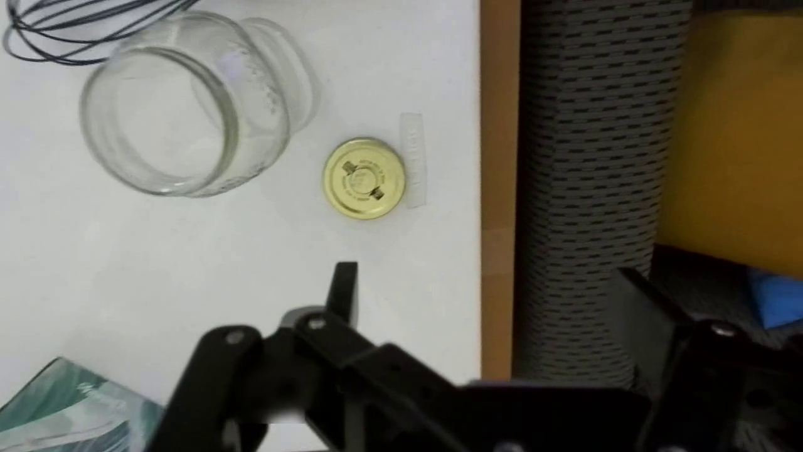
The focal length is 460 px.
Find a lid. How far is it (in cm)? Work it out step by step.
Location: (364, 179)
Endpoints: (338, 145), (389, 211)
Size in pixels = sqrt((389 - 338)^2 + (211 - 145)^2) = 83 px
Physical size ≈ 6.5 cm
Distance = focal length * physical size / size in pixels = 460 * 6.5 / 83 = 36.0 cm
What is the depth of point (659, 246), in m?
0.607
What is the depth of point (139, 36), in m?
0.202
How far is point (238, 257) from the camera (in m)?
0.396
